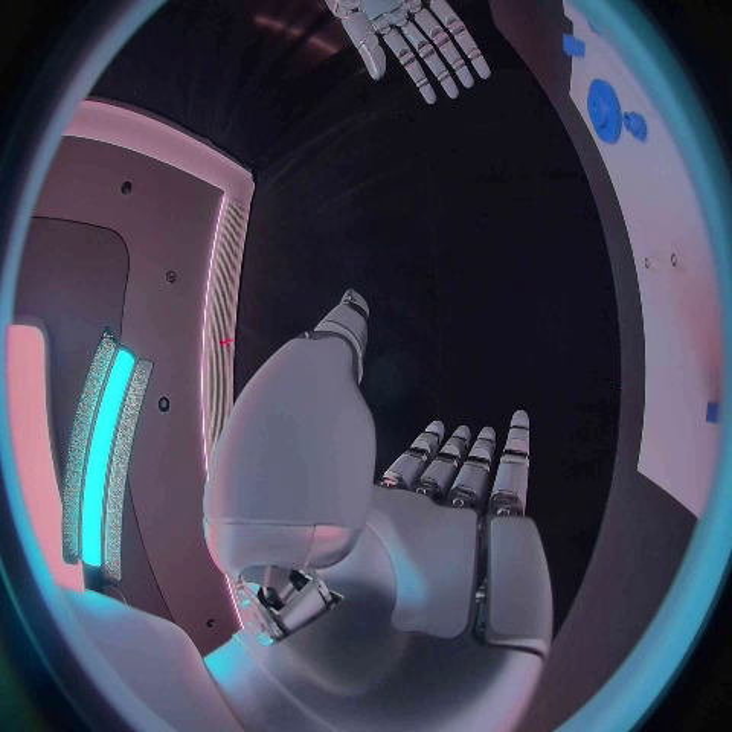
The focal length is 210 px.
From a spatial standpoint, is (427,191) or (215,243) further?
(215,243)

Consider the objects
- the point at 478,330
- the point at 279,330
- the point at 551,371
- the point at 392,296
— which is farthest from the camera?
the point at 279,330

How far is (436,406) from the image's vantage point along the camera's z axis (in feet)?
1.920

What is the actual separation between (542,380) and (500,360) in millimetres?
127

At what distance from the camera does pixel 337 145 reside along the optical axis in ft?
3.124

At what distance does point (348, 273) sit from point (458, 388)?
0.559 metres

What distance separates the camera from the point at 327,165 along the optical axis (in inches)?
38.44

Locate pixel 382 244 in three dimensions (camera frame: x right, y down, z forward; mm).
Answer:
(48, -383, 761)

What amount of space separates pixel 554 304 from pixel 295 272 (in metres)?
1.105

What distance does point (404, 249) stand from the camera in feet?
2.328

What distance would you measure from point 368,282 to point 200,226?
1.379m

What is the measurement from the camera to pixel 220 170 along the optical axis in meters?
1.160

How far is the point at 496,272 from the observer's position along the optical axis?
1.799 feet

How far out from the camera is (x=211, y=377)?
1161 mm

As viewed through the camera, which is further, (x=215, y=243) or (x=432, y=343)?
(x=215, y=243)

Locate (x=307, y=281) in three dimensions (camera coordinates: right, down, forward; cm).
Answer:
(-30.1, -33.5, 95.6)

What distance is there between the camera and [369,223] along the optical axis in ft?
2.614

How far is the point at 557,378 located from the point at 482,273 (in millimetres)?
331

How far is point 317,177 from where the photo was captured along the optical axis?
3.298ft

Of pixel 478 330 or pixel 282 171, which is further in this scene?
pixel 282 171

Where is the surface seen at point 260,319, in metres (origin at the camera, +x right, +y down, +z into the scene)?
(-0.656, -0.232, 1.144)

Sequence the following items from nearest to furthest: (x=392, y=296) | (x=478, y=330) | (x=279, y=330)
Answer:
(x=478, y=330) < (x=392, y=296) < (x=279, y=330)

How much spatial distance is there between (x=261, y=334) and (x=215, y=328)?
0.438 metres
